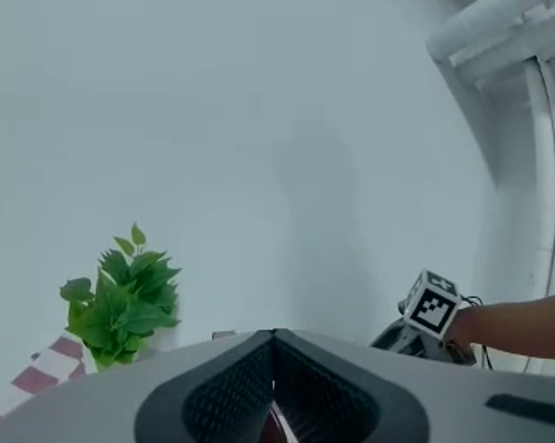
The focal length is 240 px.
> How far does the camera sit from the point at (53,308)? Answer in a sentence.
The distance between the camera and the point at (53,308) comes out to 0.440 m.
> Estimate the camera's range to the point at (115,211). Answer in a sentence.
In camera coordinates, the point at (115,211) has a depth of 0.494 m.
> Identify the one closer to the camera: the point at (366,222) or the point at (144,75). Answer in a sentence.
Of the point at (144,75) and the point at (366,222), the one nearer the lens is the point at (144,75).
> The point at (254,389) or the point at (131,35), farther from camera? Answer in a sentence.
In terms of distance to the camera, between the point at (254,389) and the point at (131,35) the larger belongs to the point at (131,35).
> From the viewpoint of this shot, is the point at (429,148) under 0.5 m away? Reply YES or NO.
NO
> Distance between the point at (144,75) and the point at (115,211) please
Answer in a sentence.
The point at (144,75) and the point at (115,211) are 0.347 m apart.
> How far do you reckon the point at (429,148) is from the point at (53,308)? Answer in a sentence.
A straight line from the point at (429,148) to the point at (53,308) would be 1.244 m long.
